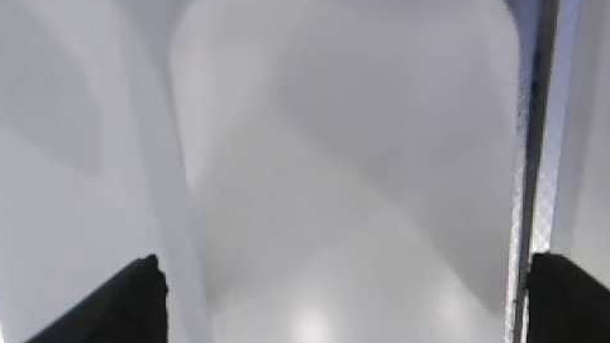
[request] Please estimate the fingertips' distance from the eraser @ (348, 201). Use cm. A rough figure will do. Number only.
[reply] 2
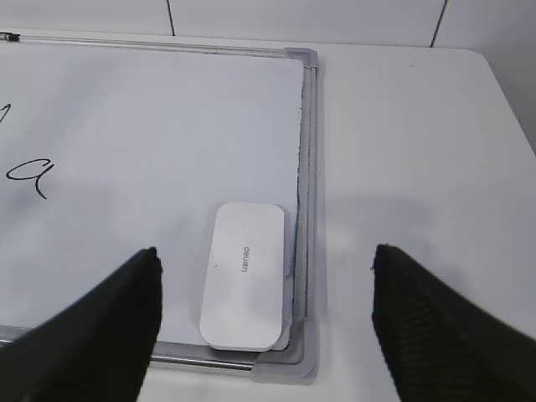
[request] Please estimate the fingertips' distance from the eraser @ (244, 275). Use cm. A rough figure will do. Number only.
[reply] 23
